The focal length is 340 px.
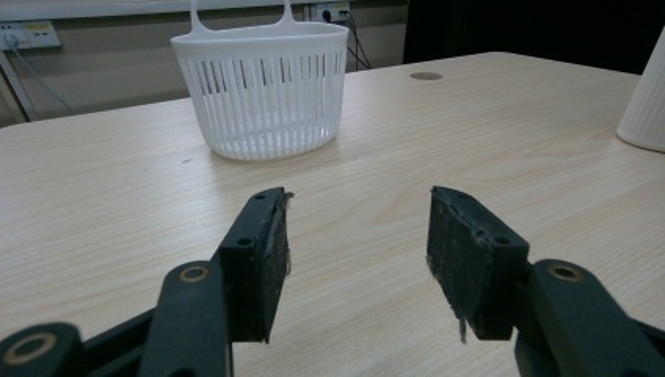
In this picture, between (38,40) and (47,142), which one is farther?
(38,40)

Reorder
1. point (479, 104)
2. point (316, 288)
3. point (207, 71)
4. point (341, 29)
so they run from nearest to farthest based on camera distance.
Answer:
point (316, 288) < point (207, 71) < point (341, 29) < point (479, 104)

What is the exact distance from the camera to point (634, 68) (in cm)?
103.7

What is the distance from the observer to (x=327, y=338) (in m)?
0.146

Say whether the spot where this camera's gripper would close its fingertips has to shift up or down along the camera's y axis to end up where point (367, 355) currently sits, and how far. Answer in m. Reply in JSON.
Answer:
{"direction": "down", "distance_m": 0.061}

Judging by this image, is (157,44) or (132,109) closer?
(132,109)

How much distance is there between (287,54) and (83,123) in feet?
0.941

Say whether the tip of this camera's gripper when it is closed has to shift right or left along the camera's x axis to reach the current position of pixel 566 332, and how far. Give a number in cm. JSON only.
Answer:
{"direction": "right", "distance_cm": 2.6}

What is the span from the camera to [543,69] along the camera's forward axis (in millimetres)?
547

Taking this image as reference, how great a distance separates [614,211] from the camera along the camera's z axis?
0.721ft

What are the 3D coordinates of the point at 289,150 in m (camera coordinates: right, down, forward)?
(-0.036, -0.033, 0.285)

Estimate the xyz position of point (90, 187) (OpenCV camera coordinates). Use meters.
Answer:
(-0.186, -0.001, 0.260)

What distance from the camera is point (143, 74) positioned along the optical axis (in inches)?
54.28

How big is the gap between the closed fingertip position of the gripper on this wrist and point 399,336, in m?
0.068

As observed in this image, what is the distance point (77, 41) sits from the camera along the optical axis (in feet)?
4.034

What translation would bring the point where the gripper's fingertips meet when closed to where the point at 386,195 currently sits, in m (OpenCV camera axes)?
(0.029, -0.003, 0.128)

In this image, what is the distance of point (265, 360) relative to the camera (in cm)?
13.8

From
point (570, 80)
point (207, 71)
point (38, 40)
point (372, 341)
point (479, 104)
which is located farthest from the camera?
point (38, 40)

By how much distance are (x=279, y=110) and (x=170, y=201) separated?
0.105 metres

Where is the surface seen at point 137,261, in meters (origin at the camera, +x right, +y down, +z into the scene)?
(-0.109, 0.040, 0.189)

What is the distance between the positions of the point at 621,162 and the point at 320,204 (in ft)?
0.821

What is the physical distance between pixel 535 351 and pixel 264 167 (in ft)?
0.793

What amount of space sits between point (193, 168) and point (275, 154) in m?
0.070

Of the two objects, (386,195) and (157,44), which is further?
(157,44)

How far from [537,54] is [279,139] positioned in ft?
4.426

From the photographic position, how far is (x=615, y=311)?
5.4cm

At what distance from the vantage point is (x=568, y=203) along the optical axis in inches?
9.00
